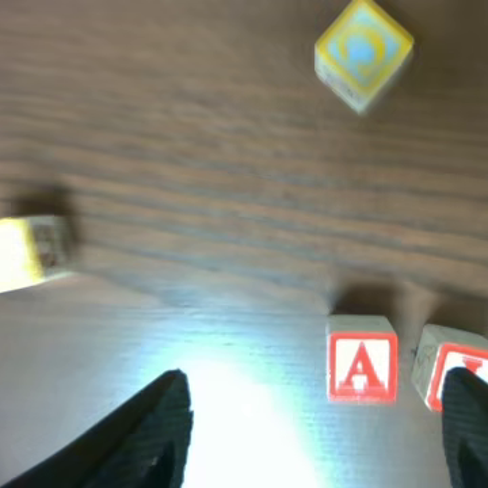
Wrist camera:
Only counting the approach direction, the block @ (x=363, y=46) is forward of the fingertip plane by 122 millimeters.
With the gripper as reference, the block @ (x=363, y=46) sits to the right.
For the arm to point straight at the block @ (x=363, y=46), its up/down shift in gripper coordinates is 69 millimeters up.
